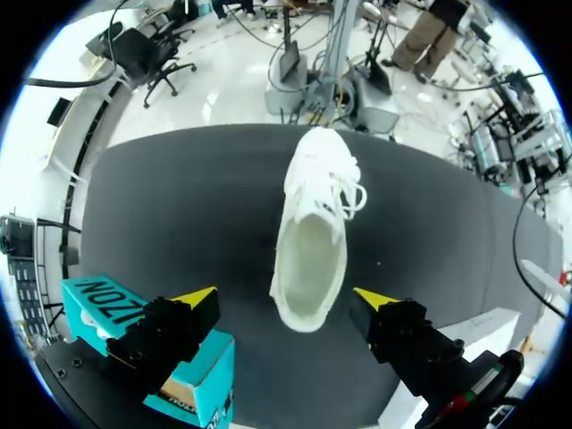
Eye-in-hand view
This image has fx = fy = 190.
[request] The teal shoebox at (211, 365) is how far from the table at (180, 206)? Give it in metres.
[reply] 0.277
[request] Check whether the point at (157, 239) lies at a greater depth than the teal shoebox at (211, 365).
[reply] yes
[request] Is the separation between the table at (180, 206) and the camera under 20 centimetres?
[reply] no
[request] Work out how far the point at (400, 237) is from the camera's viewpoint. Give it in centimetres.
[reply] 28.8
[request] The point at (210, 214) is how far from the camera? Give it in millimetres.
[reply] 310
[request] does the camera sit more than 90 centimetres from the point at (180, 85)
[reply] yes
